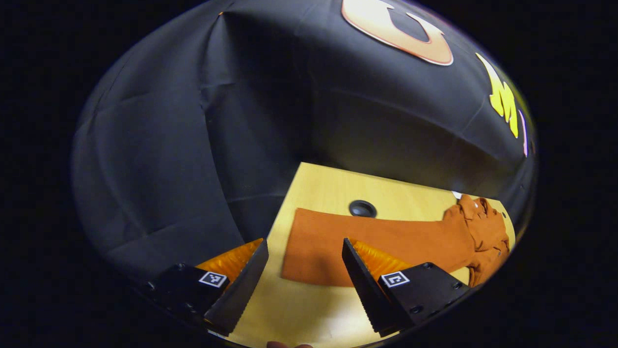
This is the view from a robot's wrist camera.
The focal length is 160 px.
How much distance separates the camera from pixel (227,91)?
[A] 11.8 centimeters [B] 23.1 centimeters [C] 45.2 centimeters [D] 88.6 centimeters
B
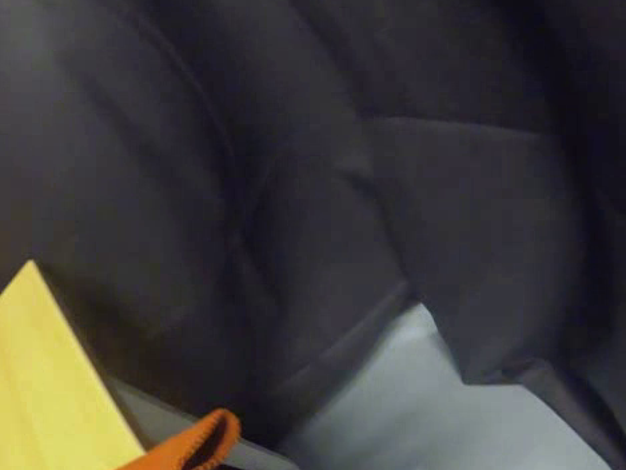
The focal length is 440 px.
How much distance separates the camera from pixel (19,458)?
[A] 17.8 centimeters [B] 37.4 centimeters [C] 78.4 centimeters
A
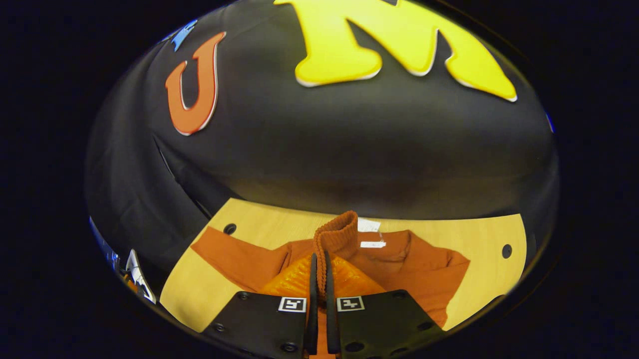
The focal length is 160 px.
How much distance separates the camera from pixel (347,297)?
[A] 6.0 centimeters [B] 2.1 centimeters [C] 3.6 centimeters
A
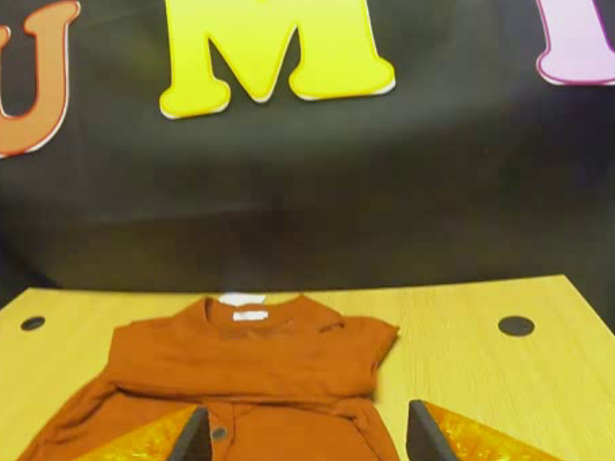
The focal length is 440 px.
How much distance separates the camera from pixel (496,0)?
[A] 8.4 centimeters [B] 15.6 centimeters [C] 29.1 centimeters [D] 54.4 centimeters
D
